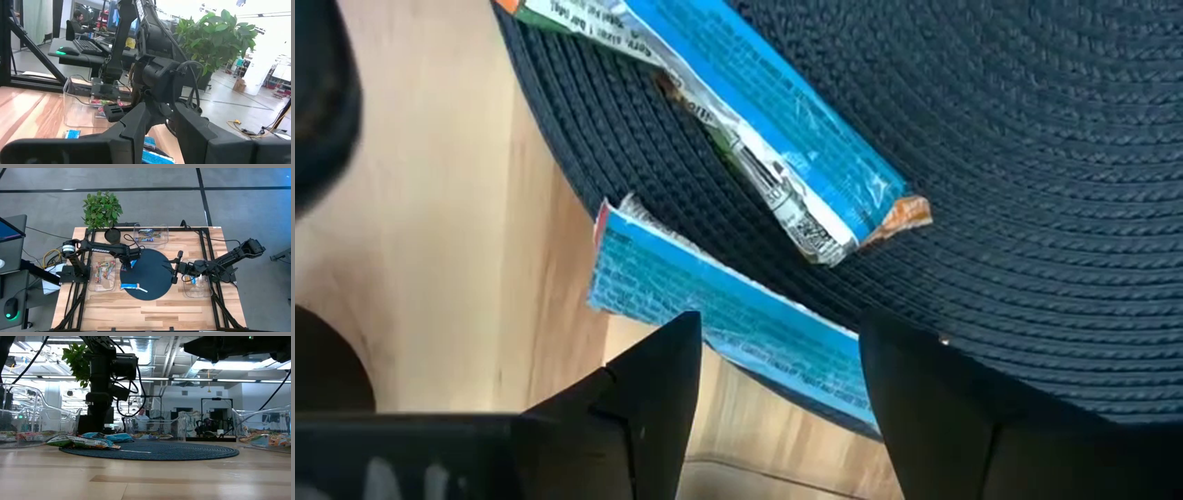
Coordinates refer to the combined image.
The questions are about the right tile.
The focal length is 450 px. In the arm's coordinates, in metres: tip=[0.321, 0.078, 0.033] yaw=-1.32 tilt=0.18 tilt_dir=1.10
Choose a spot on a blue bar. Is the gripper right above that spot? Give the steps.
Blue bar: pixel (711, 320)
Spot straight below the gripper: (791, 280)
Offset right in the image ≈ -0.024 m
Offset up in the image ≈ -0.008 m
Image right, in the arm's axes = (cos(yaw), sin(yaw)) = (cos(-1.32), sin(-1.32)) = (0.248, -0.969)
Image up, in the arm's axes = (-sin(yaw), cos(yaw)) = (0.969, 0.248)
Move = offset right × image right + offset up × image up = -0.024 × (0.248, -0.969) + (-0.008) × (0.969, 0.248) = (-0.014, 0.021) m
New position = tip + move = (0.321, 0.078) + (-0.014, 0.021) = (0.307, 0.099) m
Length of the move = √((-0.014)² + 0.021²) = 0.025 m
Lined up (within 0.02 m)? 0.025 ≥ 0.02, so no
